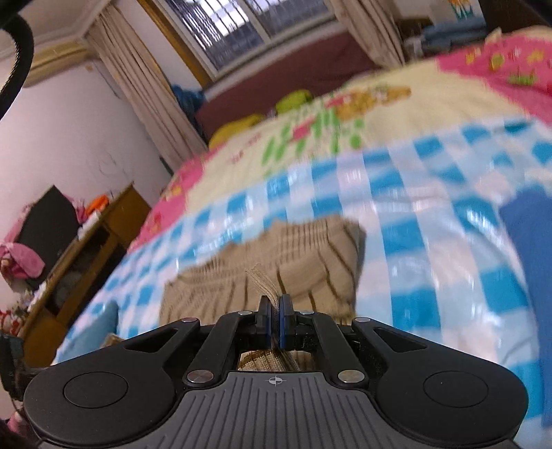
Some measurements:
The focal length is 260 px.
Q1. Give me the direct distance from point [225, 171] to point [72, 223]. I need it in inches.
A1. around 49.2 in

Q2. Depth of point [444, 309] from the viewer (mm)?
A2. around 212 mm

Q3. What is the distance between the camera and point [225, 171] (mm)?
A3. around 879 mm

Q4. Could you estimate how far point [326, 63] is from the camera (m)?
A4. around 1.547 m

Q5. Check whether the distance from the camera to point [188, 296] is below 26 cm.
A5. no

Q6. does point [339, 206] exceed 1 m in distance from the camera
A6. no

